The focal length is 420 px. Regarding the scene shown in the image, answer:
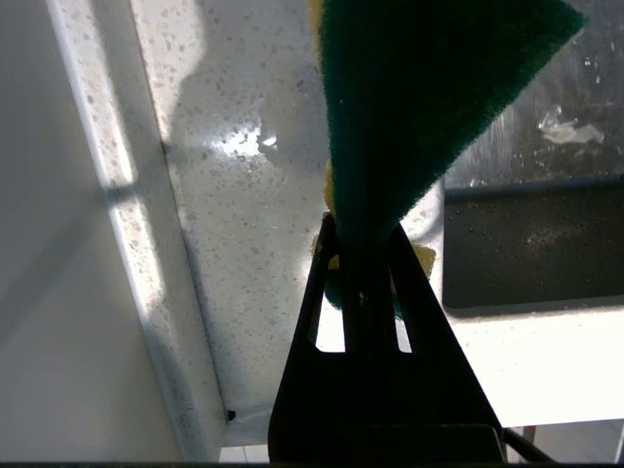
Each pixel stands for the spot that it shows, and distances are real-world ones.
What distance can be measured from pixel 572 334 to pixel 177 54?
29.9 cm

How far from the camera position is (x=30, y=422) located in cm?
14.1

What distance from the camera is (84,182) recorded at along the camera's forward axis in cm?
18.6

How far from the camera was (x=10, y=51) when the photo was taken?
148 millimetres

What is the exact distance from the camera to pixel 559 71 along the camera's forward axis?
0.428 meters

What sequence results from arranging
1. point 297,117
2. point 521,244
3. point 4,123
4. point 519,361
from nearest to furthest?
point 4,123 → point 297,117 → point 519,361 → point 521,244

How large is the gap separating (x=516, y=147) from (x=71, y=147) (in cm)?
42.6

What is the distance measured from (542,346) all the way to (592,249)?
0.384 feet

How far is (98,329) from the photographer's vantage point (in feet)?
0.611

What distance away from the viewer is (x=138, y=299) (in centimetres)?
22.2

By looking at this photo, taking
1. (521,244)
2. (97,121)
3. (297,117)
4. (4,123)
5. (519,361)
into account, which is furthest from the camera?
(521,244)

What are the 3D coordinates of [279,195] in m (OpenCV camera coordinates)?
(-0.019, -0.022, 0.246)

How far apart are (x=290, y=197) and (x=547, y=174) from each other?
0.347m

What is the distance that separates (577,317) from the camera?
0.274 meters

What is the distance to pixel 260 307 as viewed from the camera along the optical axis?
27.5 cm

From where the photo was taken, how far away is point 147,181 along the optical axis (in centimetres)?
21.6

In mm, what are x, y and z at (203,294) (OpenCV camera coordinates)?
(-69, 39, 272)

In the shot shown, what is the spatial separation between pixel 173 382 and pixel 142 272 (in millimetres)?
71

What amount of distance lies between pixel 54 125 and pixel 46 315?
0.074m

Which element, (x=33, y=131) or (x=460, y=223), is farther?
(x=460, y=223)

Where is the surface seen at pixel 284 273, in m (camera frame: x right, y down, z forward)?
(-0.017, 0.025, 0.266)

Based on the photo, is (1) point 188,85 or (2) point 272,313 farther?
(2) point 272,313
